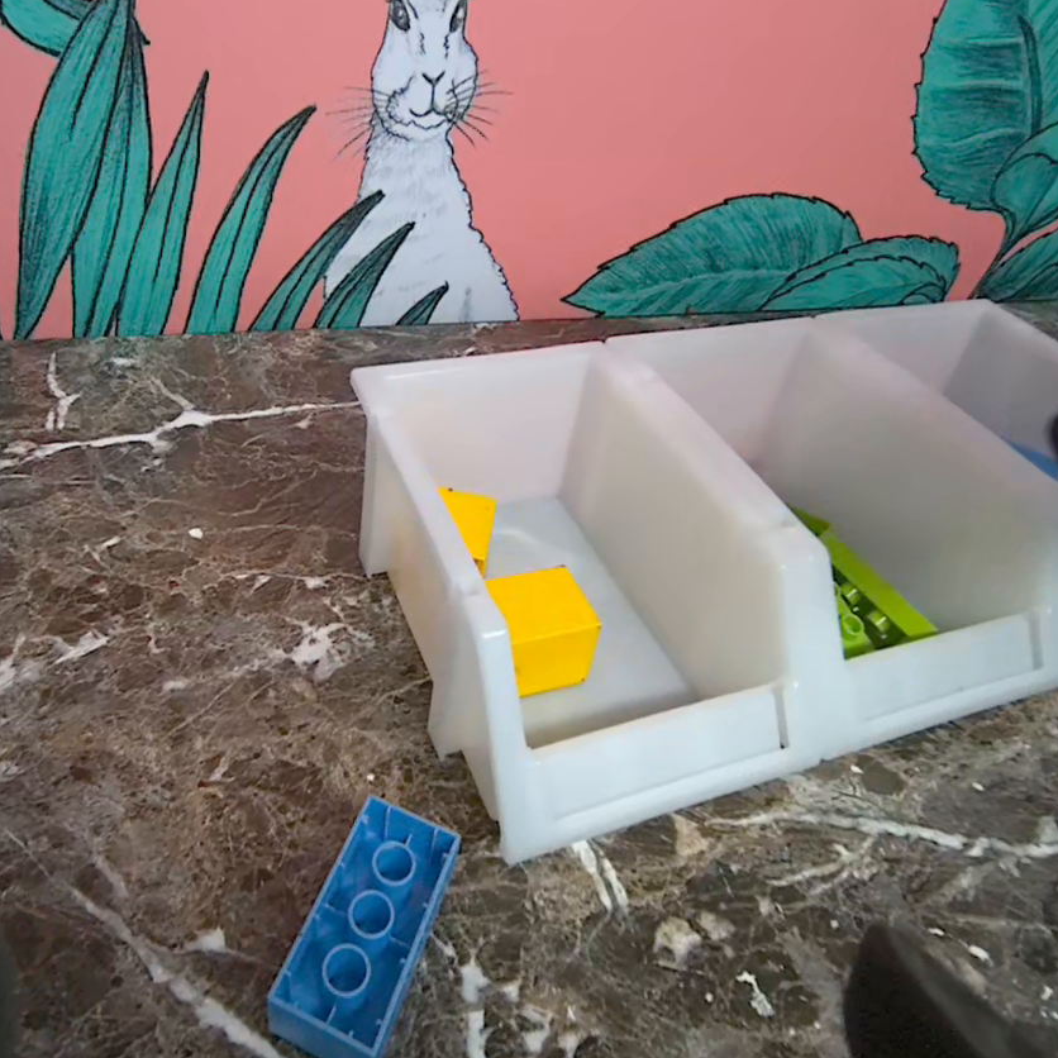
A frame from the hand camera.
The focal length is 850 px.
* **the blue brick at <347, 973> width:** 3 cm
* **Euclidean distance the yellow lego at <541, 599> to the blue brick at <347, 973>:** 14 cm
* **closer to camera (the blue brick at <347, 973> vs the yellow lego at <541, 599>):** the blue brick
